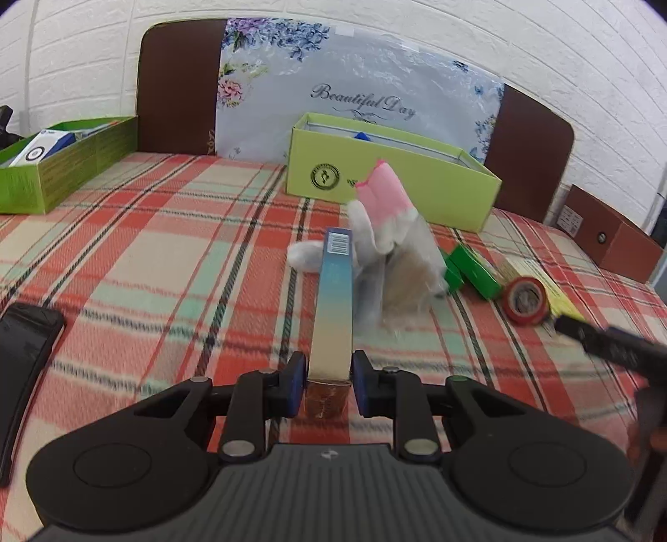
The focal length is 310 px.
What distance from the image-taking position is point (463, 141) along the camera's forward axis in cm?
47.3

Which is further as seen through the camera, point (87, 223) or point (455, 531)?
point (87, 223)

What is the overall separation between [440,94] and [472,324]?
0.394m

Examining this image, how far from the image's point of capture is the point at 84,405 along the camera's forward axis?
0.127m

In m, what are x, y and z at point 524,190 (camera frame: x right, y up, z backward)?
(0.399, 0.188, -0.522)

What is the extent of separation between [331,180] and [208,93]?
0.282 m

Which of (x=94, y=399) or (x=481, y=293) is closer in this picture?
(x=94, y=399)

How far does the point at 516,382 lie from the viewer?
0.678ft

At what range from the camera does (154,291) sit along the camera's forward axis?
0.214m

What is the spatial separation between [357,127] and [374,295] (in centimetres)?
34.8

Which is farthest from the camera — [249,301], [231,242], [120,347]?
[231,242]

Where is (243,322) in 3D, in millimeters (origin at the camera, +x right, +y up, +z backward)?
(-60, -29, -211)

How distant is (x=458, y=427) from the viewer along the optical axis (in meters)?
0.076

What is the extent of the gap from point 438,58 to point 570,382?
19.49 inches

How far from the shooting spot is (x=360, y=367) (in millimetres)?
117

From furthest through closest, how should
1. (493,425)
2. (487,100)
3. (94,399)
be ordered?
(487,100) > (94,399) > (493,425)

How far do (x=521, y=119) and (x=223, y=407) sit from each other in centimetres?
62.7

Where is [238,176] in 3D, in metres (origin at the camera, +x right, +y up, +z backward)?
(-0.129, 0.150, -0.409)

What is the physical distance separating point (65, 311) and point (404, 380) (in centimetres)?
24.1

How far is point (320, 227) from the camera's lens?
1.090 feet

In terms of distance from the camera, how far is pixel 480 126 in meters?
0.452

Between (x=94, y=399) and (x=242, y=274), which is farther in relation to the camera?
(x=242, y=274)

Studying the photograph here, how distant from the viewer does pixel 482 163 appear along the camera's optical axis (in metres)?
0.495
